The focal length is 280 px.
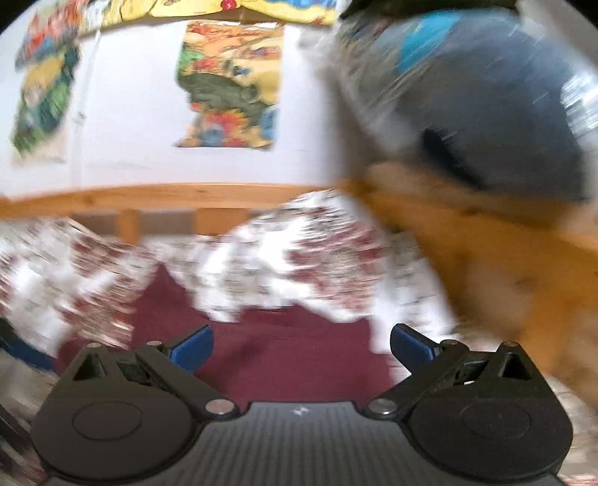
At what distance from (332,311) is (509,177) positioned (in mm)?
253

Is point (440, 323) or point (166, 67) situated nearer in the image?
point (440, 323)

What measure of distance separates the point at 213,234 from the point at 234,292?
0.790ft

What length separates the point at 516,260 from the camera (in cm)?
23.2

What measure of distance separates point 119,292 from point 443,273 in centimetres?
48.9

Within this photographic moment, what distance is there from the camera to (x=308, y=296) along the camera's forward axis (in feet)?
1.157

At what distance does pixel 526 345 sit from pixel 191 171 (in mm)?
687

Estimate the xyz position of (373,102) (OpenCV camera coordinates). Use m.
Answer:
(0.113, -0.253, 0.383)

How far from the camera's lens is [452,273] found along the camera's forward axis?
0.347 meters

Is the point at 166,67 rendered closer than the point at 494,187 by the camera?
No

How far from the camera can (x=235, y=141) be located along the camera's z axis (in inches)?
23.29

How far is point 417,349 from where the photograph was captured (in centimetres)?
10.2

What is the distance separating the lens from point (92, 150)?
50.6cm

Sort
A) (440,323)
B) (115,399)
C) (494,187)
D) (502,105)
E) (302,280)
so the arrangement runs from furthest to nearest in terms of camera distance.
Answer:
(302,280) → (440,323) → (494,187) → (502,105) → (115,399)

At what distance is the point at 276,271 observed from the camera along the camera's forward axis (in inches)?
15.05

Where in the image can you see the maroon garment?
(292,354)

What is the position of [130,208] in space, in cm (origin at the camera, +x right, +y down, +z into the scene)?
(-37.9, -11.4, 51.5)

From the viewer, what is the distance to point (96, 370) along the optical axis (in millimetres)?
65
